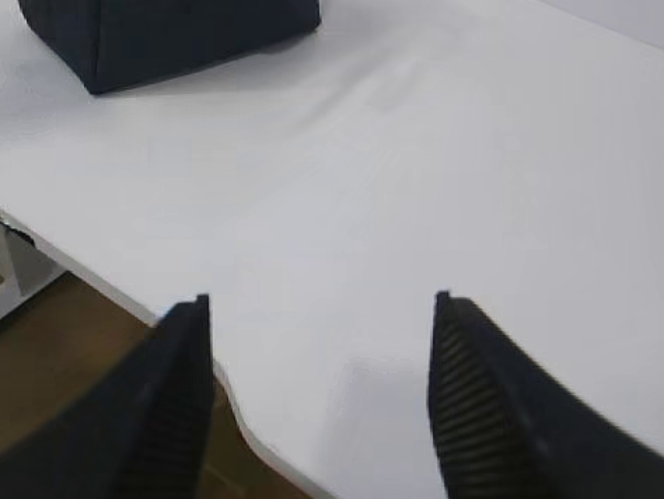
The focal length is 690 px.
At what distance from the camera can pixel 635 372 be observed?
0.41 meters

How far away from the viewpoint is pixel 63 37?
519mm

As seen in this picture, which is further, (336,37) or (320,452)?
(336,37)

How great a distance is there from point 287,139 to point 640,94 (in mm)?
340

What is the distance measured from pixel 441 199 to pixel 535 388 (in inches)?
16.39

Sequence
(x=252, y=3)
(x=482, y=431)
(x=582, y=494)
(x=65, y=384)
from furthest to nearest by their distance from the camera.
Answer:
(x=65, y=384) → (x=252, y=3) → (x=482, y=431) → (x=582, y=494)

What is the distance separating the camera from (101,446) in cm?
7.6

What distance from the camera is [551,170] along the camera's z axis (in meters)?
0.54

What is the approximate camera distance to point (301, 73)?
0.59 meters

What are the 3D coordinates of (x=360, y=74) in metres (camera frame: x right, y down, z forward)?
(0.025, -0.154, 0.598)

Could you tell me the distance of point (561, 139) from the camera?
1.861 feet

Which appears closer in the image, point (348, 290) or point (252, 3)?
point (348, 290)

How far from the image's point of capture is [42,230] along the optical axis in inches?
17.04

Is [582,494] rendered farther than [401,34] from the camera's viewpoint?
No

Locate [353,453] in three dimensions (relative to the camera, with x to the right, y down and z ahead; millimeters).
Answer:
(11, 103, 359)

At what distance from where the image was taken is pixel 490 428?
0.299ft

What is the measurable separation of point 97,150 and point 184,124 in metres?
0.07

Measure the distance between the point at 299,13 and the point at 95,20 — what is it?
184 millimetres

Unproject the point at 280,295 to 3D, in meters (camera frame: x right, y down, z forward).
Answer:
(-0.031, 0.028, 0.421)

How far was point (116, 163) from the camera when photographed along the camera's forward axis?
0.48 m

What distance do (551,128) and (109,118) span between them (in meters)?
0.36

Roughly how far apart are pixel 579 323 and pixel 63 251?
322 millimetres

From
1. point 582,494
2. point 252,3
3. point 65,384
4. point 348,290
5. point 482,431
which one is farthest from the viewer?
point 65,384
